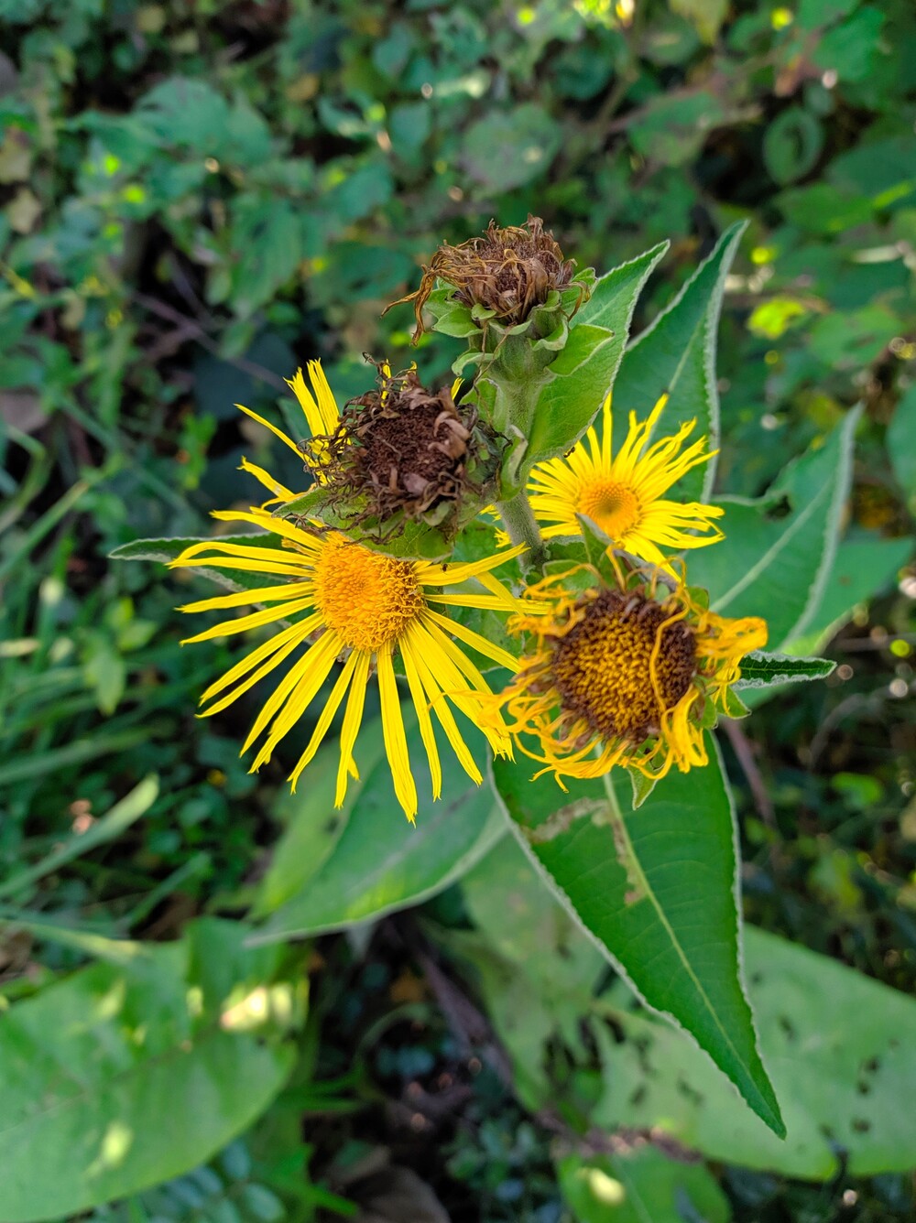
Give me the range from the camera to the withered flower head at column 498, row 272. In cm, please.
18.8 cm from the camera.
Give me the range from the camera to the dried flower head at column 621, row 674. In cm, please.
19.9 cm from the camera.
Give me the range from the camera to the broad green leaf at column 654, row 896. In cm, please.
21.7 cm from the camera.
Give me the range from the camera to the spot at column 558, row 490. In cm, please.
23.9 cm from the camera.
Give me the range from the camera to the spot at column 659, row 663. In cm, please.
19.8 cm from the camera.
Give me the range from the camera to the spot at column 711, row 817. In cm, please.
22.2 cm from the camera.
